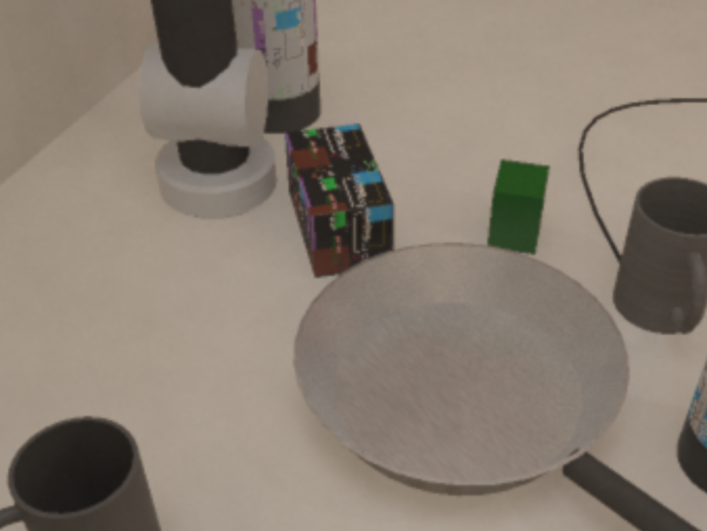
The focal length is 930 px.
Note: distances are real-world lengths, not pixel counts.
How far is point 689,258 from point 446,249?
18.9 cm

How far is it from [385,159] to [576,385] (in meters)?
0.34

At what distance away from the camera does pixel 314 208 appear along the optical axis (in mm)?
754

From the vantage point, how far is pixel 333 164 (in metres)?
0.80

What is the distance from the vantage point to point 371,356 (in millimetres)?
714

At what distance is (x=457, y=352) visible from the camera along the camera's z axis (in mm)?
716

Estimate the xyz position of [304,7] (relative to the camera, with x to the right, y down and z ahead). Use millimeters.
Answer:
(-45, -241, 889)

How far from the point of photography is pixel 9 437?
666 mm

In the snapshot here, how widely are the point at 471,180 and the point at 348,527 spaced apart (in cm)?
40.5

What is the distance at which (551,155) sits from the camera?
3.041ft

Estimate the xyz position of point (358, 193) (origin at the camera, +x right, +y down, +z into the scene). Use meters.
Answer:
(0.005, -0.059, 0.768)

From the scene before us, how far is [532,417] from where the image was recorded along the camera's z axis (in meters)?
0.67

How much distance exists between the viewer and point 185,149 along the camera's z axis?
83.9 cm

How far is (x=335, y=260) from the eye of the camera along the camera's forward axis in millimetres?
782

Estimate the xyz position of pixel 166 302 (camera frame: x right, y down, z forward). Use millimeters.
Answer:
(-153, 30, 771)
